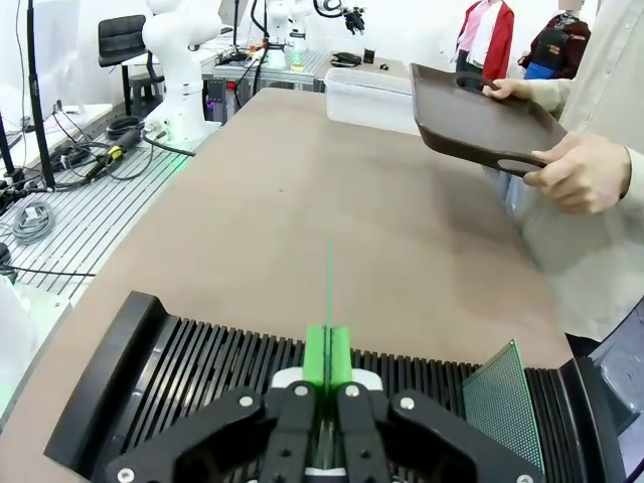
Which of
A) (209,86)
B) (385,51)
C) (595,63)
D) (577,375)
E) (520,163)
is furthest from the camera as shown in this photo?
(385,51)

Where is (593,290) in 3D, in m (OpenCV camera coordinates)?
(0.435, 0.060, 0.460)

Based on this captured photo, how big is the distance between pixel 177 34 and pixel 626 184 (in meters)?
0.991

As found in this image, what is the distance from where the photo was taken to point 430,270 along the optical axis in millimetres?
458

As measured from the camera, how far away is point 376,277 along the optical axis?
43.5 centimetres

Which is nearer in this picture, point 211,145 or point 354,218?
point 354,218

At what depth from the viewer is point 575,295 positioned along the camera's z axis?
0.487 metres

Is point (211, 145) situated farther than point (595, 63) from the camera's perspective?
Yes

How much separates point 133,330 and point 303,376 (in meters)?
0.224

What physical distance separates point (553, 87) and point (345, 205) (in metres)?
0.537

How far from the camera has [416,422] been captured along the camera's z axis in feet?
0.304

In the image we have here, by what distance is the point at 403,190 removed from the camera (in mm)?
614

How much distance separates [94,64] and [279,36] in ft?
6.237

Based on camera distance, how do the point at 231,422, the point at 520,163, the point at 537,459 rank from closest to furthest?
the point at 231,422 → the point at 537,459 → the point at 520,163

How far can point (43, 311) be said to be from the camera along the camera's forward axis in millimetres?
458

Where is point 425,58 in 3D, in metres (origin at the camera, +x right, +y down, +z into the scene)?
(0.933, -1.754, 2.842)

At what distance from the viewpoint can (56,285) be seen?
0.518 m

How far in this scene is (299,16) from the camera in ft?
7.536

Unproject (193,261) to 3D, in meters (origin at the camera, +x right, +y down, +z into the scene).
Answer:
(-0.157, 0.010, 0.422)

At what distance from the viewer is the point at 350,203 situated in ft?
1.838

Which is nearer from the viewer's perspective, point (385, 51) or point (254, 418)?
point (254, 418)

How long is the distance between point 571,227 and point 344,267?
370 mm

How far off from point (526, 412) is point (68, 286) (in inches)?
26.39
